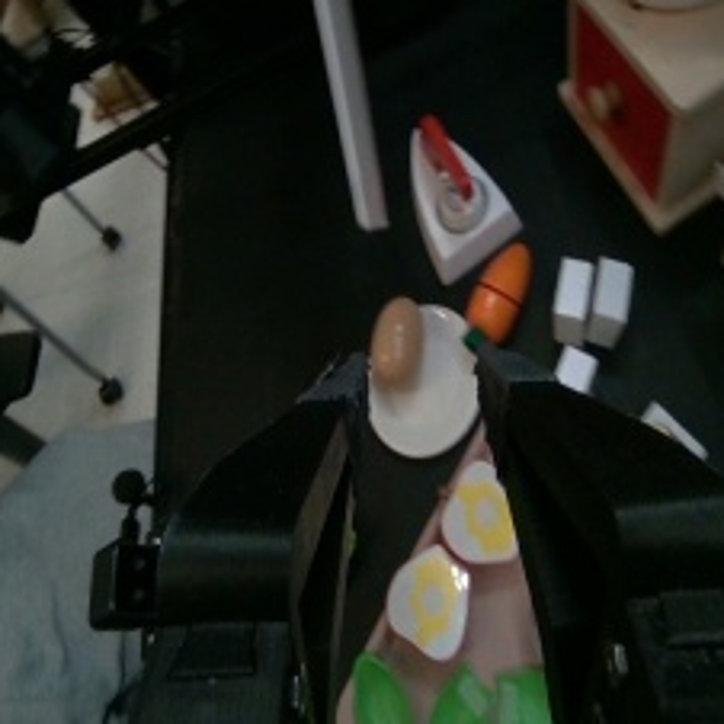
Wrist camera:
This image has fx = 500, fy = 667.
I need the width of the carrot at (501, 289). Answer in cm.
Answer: 3.3 centimetres
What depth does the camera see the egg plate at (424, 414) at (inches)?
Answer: 16.0 inches
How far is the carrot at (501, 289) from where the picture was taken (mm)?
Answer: 393 millimetres
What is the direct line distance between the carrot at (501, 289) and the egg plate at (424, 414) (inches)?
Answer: 3.8 inches
